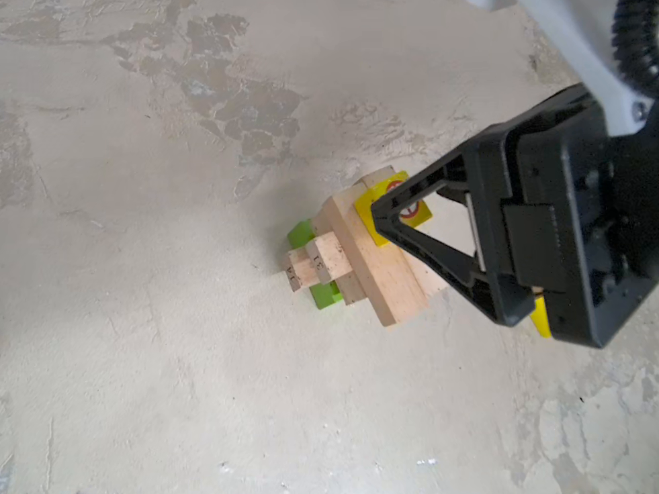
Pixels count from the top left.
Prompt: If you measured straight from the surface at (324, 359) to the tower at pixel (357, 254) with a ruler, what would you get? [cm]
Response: 11

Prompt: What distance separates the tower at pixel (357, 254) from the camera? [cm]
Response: 26

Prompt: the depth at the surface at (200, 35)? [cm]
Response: 38

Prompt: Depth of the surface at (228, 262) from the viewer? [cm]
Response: 33

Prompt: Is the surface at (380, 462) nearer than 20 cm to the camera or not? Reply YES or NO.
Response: NO

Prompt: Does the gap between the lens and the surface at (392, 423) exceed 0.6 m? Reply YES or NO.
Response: NO

